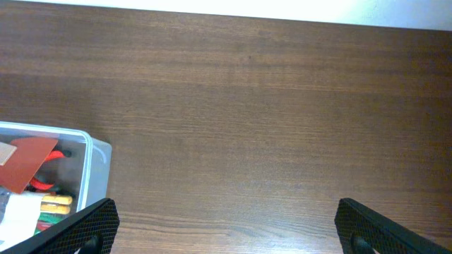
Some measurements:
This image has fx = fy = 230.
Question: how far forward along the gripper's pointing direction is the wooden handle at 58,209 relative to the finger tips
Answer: approx. 20.1 centimetres

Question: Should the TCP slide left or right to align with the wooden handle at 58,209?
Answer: left

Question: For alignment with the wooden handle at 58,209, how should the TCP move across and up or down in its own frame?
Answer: 26.5 centimetres left / 20.0 centimetres down

